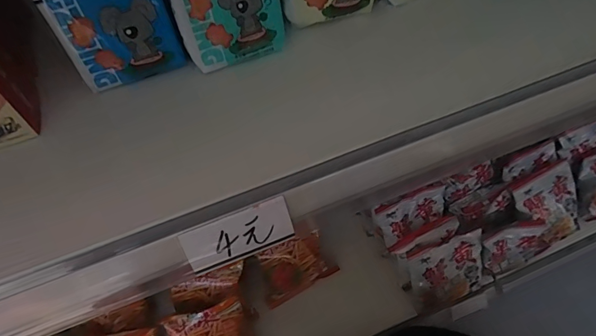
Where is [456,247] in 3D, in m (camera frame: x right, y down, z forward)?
(0.258, 0.128, 0.671)

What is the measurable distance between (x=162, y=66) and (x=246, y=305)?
472 millimetres

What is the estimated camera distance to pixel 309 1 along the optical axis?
359mm

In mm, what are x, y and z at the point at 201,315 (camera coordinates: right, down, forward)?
(-150, 228, 638)

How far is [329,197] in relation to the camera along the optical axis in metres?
0.298

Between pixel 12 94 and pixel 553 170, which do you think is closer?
pixel 12 94

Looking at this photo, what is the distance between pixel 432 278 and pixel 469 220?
13.3cm

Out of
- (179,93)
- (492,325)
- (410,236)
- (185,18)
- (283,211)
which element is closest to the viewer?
(283,211)

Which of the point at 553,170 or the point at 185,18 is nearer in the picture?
the point at 185,18

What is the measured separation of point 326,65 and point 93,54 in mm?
197

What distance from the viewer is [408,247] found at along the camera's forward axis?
26.85 inches

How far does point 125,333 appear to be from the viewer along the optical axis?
64.9 centimetres

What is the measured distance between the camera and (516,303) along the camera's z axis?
2.831ft

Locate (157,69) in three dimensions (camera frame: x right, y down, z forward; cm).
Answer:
(-12.1, -8.5, 35.4)

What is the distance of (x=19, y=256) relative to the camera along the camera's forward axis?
1.305ft

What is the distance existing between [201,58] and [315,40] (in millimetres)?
105

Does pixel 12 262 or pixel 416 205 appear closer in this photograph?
pixel 12 262

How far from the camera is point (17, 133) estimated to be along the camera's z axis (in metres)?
0.329

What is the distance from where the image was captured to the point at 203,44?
34.1 cm

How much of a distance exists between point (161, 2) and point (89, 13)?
5.4cm

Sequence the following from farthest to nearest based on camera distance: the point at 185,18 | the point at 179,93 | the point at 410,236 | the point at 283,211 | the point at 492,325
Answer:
the point at 492,325 → the point at 410,236 → the point at 179,93 → the point at 185,18 → the point at 283,211

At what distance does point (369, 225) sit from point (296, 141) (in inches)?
17.55

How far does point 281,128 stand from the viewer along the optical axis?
1.294 feet
